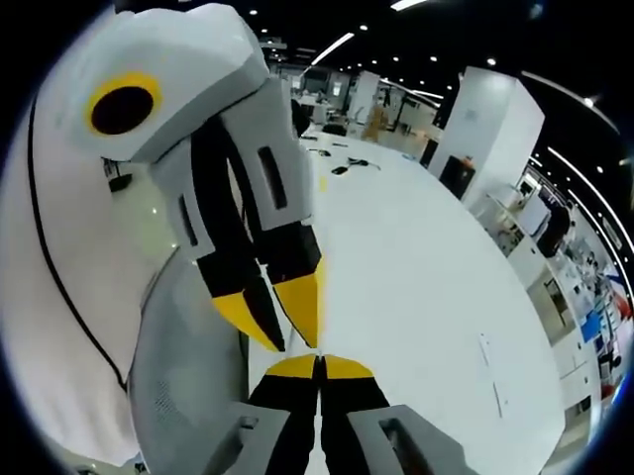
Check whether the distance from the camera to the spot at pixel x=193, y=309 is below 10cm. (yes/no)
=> No.
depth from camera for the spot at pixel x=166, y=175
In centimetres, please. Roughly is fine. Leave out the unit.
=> 8
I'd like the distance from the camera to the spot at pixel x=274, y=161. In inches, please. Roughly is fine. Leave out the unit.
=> 3
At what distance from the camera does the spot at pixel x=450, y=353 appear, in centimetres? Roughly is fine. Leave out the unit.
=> 38
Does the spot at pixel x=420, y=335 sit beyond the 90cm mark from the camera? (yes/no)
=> No.
